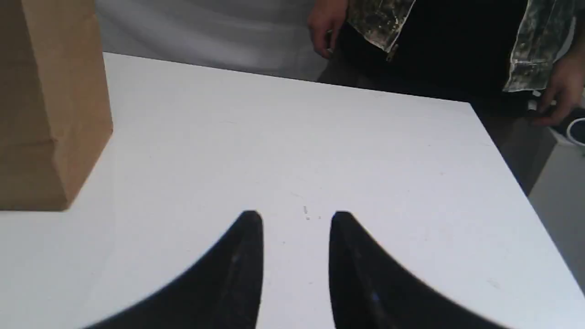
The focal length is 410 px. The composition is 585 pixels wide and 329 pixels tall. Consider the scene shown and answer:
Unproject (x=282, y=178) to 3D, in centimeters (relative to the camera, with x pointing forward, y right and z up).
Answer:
(40.0, -1.5, -3.5)

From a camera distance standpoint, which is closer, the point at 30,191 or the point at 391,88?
the point at 30,191

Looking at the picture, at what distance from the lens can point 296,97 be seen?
0.558 meters

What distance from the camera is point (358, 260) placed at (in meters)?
0.087

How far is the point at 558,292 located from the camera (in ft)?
1.089

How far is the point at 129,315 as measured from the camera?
0.212ft

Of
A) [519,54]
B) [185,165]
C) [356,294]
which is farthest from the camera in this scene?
[519,54]

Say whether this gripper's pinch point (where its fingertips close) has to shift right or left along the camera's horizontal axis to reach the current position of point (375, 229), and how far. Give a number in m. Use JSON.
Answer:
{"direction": "right", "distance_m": 0.067}

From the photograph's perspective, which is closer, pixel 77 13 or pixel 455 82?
pixel 77 13

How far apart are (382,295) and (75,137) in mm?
321

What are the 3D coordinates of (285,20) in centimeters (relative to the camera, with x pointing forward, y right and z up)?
(97.0, -2.9, 28.1)

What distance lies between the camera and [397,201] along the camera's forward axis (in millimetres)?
398

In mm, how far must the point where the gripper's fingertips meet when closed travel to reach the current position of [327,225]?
238

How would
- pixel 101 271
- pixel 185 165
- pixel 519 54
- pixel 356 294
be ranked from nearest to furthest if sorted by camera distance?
1. pixel 356 294
2. pixel 101 271
3. pixel 185 165
4. pixel 519 54

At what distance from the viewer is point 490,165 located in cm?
48.6

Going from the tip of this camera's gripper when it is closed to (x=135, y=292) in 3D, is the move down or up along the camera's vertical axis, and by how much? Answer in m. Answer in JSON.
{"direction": "down", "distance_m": 0.068}

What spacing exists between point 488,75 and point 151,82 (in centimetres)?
49.1

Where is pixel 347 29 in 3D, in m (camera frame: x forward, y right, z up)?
(0.710, 0.083, 0.191)

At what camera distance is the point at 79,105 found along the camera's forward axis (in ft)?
1.102

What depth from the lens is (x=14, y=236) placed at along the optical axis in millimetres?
298

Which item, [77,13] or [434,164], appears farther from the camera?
[434,164]

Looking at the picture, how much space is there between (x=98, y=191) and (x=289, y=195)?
0.162 meters

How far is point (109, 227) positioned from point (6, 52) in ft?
0.454

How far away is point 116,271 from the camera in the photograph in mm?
285

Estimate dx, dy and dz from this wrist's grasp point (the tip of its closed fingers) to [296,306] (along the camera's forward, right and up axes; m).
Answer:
(0.161, -0.001, -0.081)

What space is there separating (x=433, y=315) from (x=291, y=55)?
97.9cm

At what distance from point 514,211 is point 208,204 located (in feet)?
0.981
